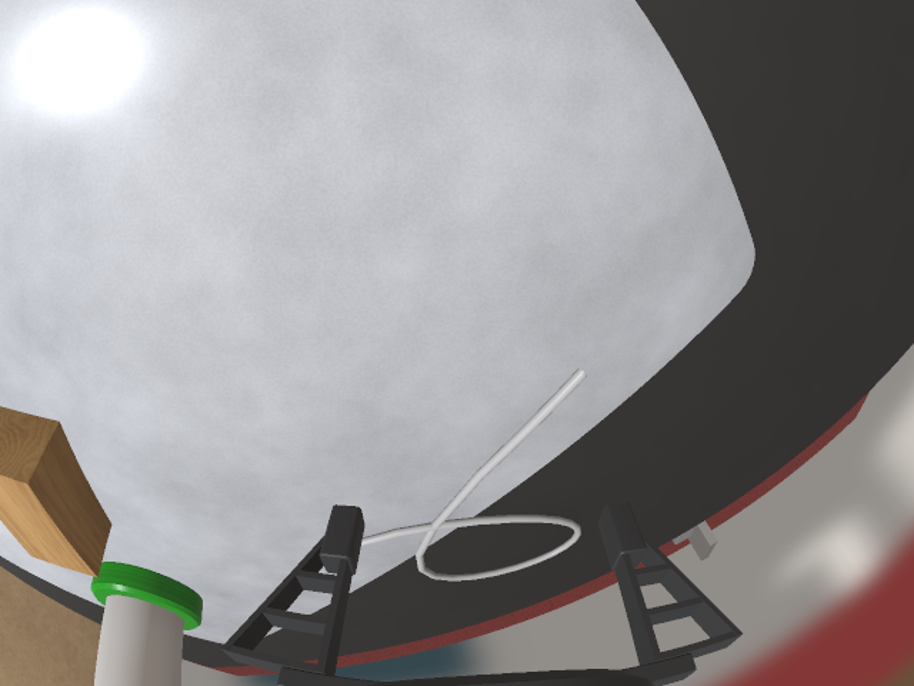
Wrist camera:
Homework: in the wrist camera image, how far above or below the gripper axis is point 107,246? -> Estimate: 3.7in up.
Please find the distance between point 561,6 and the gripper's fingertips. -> Around 6.1in, I'd say.
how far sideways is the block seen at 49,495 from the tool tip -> I'd say 7.0in left.
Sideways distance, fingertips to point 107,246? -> Around 4.4in left.
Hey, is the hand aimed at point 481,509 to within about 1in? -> Nope
